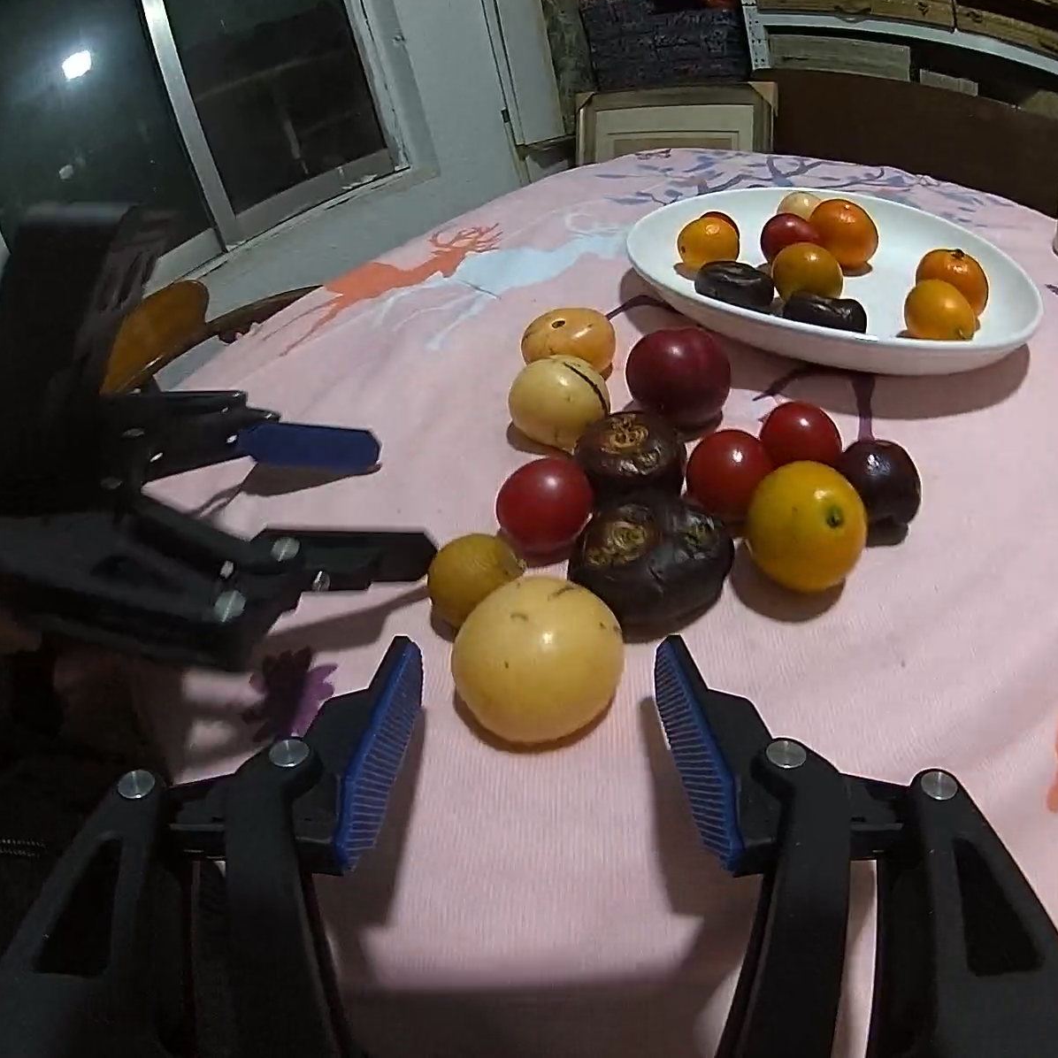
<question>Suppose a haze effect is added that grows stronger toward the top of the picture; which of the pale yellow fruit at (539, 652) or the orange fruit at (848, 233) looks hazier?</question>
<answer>The orange fruit.</answer>
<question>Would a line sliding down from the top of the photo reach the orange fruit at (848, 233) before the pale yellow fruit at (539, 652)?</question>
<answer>Yes.</answer>
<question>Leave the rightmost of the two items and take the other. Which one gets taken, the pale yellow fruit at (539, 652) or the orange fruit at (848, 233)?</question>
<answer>The pale yellow fruit.</answer>
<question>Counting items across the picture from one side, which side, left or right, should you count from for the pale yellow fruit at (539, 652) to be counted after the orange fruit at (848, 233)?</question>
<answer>Right.</answer>
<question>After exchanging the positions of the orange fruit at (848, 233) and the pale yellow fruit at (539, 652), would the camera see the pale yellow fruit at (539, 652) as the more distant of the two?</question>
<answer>Yes.</answer>
